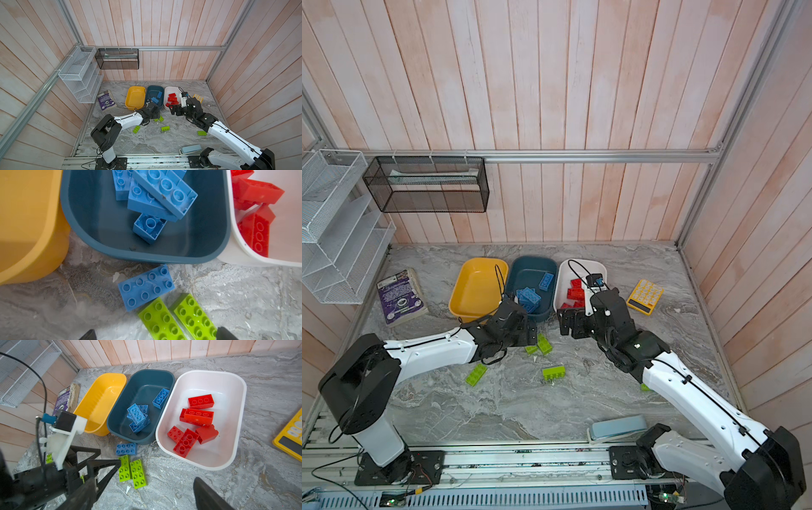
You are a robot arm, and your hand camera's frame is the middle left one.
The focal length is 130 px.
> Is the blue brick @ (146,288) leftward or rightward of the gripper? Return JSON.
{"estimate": "left"}
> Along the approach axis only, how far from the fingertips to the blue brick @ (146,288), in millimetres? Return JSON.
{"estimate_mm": 59}
